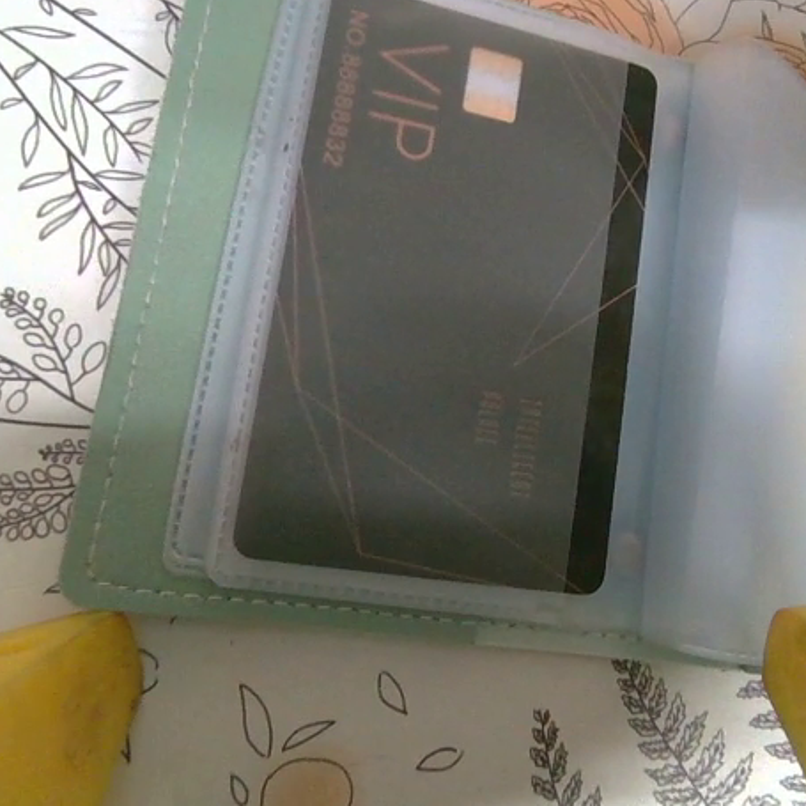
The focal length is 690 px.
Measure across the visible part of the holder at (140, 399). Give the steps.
Physical size ~ 9.9 cm
Opposite edges: (518, 643), (574, 24)
Size in pixels = sqrt((574 - 518)**2 + (643 - 24)**2) = 622 px
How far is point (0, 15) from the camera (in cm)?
10.4
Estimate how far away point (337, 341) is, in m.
0.097
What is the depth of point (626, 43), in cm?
11.5
